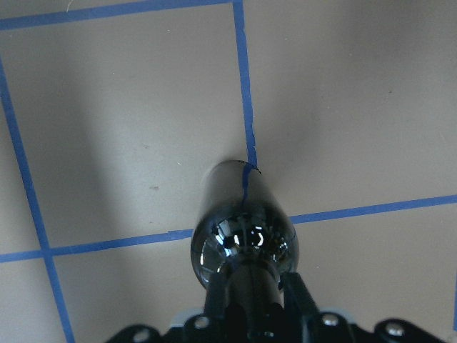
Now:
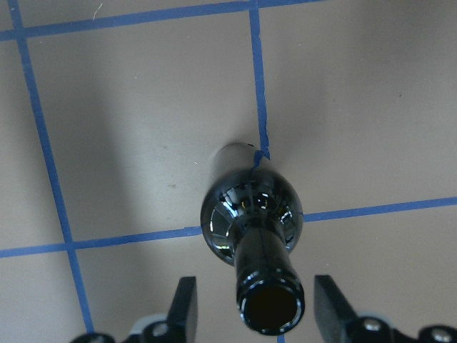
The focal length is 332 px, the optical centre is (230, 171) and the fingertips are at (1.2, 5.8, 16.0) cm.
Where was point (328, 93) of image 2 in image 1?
[318, 91]
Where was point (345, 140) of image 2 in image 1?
[337, 139]
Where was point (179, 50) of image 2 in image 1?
[160, 45]
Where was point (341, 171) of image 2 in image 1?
[333, 171]
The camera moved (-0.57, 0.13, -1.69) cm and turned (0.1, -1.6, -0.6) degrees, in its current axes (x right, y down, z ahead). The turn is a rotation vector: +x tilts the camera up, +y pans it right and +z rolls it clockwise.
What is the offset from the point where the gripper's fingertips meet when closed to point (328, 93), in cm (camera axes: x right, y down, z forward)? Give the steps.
In image 1: (318, 91)
Lens distortion: small
With the camera's turn undone = (318, 91) rotated by (-0.1, 1.6, 0.6) degrees = (329, 92)
Shift in x = 329 - 328 = 1 px, too small to triangulate
Estimated depth ~ 35.8 cm
Right of the camera = (x - centre x) * depth / focal length = (328 - 230) * 35.8 / 332 = 10.6 cm
Down from the camera = (y - centre y) * depth / focal length = (93 - 171) * 35.8 / 332 = -8.4 cm
From the fingertips = (right, down, depth) - fingertips = (10.6, -8.4, 35.8) - (1.2, 5.8, 16.0) = (9.4, -14.2, 19.8) cm
Between the fingers? no
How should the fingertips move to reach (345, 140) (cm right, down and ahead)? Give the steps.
In image 1: (337, 139)
Lens distortion: small
With the camera's turn undone = (337, 139) rotated by (-0.1, 1.6, 0.6) degrees = (348, 140)
Shift in x = 348 - 345 = 3 px, too small to triangulate
Estimated depth ~ 37.1 cm
Right of the camera = (x - centre x) * depth / focal length = (345 - 230) * 37.1 / 332 = 12.9 cm
Down from the camera = (y - centre y) * depth / focal length = (140 - 171) * 37.1 / 332 = -3.5 cm
From the fingertips = (right, down, depth) - fingertips = (12.9, -3.5, 37.1) - (1.2, 5.8, 16.0) = (11.7, -9.3, 21.1) cm
Between the fingers? no
